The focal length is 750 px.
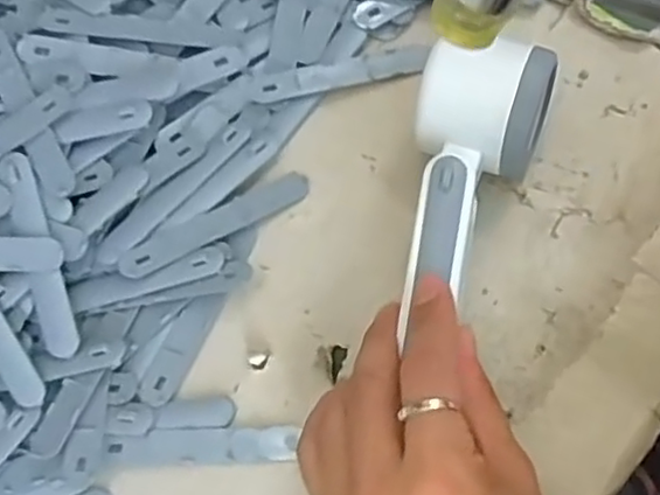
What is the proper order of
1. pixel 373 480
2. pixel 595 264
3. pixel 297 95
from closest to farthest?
1. pixel 373 480
2. pixel 595 264
3. pixel 297 95

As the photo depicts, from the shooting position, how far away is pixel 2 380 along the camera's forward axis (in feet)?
1.131

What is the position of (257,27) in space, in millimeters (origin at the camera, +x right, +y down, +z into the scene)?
(-35, -112, 407)

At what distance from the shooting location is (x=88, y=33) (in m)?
0.397

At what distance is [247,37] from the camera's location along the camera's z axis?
40.4cm

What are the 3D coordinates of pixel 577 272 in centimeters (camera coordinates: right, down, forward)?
(11.7, 1.1, 34.3)

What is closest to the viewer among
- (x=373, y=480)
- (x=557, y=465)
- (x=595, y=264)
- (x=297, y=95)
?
(x=373, y=480)

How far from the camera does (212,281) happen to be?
35.0 cm

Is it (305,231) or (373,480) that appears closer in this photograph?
(373,480)

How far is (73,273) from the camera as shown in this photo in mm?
365

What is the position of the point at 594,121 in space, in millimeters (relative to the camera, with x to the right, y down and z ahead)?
(133, -63, 369)

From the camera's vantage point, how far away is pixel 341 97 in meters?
0.390

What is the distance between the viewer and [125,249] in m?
0.357

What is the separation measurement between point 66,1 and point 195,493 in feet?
0.818

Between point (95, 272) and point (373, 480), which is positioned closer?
point (373, 480)

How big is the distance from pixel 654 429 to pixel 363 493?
14.4cm

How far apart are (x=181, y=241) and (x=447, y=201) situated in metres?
0.128

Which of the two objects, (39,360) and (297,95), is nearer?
(39,360)

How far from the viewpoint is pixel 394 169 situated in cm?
37.5

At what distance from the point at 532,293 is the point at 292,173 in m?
0.132

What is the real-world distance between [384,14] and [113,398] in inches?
9.17

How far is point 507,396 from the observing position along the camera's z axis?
0.325 metres

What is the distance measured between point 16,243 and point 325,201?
0.452 feet
